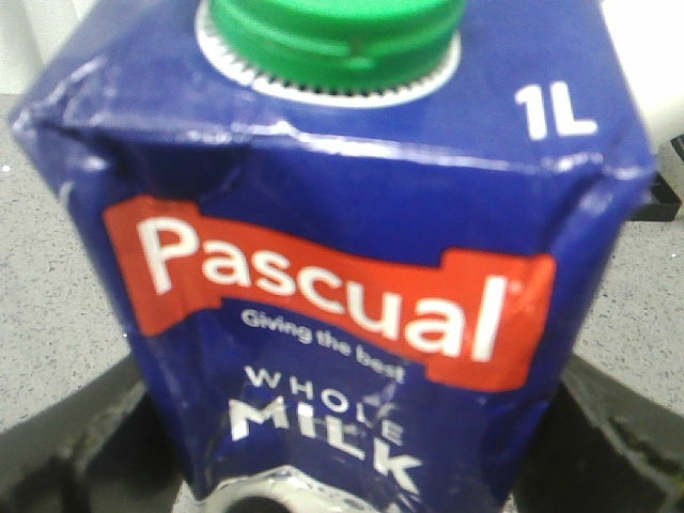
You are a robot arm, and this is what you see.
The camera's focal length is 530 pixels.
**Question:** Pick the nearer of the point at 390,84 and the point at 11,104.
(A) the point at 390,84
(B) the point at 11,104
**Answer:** (A) the point at 390,84

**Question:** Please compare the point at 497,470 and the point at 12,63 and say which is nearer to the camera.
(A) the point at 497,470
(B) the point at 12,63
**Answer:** (A) the point at 497,470

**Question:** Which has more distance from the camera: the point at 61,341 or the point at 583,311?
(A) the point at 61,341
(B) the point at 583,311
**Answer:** (A) the point at 61,341

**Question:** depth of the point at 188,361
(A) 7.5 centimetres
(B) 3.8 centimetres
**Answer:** (A) 7.5 centimetres

